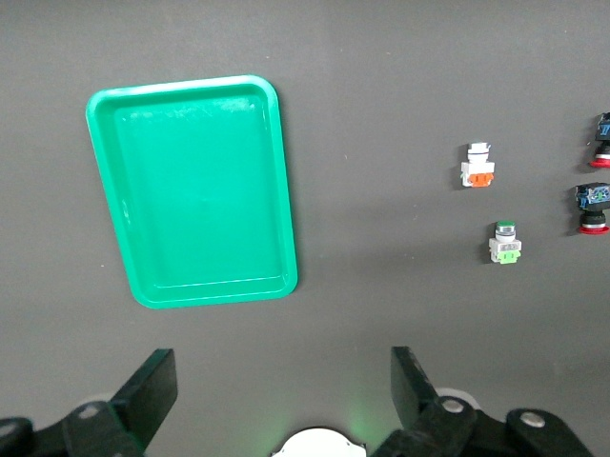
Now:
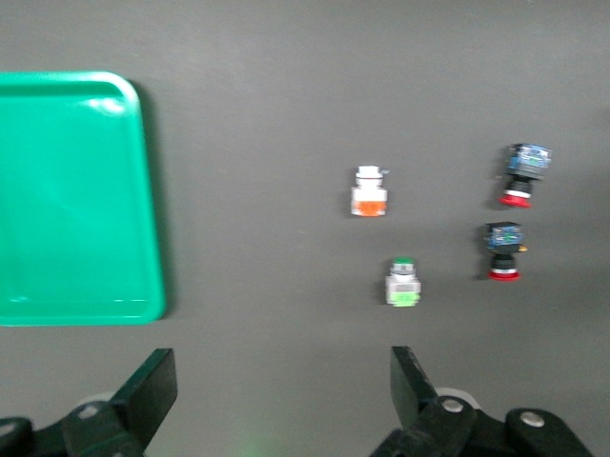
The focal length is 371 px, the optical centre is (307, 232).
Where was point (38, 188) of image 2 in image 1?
[180, 184]
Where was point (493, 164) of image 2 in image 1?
[584, 132]
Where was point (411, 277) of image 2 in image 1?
[513, 237]
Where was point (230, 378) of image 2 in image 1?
[350, 340]
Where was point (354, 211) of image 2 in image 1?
[465, 183]
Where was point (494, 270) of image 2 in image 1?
[586, 226]
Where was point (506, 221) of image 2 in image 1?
[596, 182]
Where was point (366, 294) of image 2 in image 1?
[471, 256]
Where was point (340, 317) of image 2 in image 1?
[448, 278]
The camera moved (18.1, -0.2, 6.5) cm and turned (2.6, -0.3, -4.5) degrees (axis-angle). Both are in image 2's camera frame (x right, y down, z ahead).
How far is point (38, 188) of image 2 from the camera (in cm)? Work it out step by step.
Same point in image 1: (180, 184)
Lens distortion: small
Without the rotation = (180, 184) rotated by (-2.6, 0.3, 4.5) degrees = (186, 191)
Parallax in x = 186 − 38 = 148 px
Pixels from centre = 186 − 307 = -121 px
Depth = (focal length × move right − pixels from centre × move ahead) ÷ parallax = (371 × 18.1 − (-121) × 6.5) ÷ 148 = (6715.1 − (-786.5)) ÷ 148 = 7501.6 ÷ 148 = 50.7 cm
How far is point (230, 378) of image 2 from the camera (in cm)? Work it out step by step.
Same point in image 1: (350, 340)
Lens distortion: small
Without the rotation = (350, 340) rotated by (-2.6, 0.3, 4.5) degrees = (343, 362)
Parallax in x = 343 − 230 = 113 px
Pixels from centre = 343 − 307 = 36 px
Depth = (focal length × move right − pixels from centre × move ahead) ÷ parallax = (371 × 18.1 − 36 × 6.5) ÷ 113 = (6715.1 − 234) ÷ 113 = 6481.1 ÷ 113 = 57.4 cm
